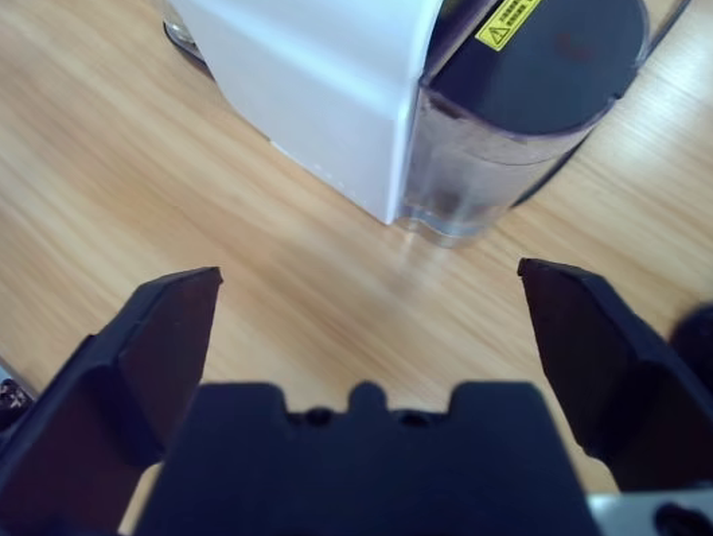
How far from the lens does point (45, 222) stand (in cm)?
33.8

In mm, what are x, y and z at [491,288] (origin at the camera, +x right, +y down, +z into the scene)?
(107, 17, 314)

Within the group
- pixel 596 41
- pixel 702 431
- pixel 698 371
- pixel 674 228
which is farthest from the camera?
pixel 674 228

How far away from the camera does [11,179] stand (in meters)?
0.349

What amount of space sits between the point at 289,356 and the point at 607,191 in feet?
0.961

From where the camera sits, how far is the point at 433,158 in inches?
8.14

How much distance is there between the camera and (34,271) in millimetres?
329

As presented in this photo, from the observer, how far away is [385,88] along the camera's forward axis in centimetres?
18.1

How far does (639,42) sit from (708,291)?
242mm

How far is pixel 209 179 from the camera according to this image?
13.54 inches

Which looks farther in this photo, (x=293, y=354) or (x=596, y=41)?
(x=293, y=354)

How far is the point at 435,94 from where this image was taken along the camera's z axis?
0.549ft

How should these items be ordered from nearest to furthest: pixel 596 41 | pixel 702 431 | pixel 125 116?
pixel 702 431 → pixel 596 41 → pixel 125 116

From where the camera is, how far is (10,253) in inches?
13.11

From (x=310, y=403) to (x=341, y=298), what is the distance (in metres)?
0.083

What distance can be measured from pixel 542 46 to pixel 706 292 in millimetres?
269

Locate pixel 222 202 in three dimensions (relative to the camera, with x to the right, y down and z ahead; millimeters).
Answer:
(-111, -54, 339)

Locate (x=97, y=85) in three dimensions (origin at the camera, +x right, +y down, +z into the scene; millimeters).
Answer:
(-232, -163, 369)

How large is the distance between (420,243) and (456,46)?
0.171 metres

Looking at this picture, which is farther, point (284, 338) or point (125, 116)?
point (125, 116)

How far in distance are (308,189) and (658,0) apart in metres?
0.378

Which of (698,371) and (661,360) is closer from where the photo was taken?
(661,360)

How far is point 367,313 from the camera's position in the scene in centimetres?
31.2
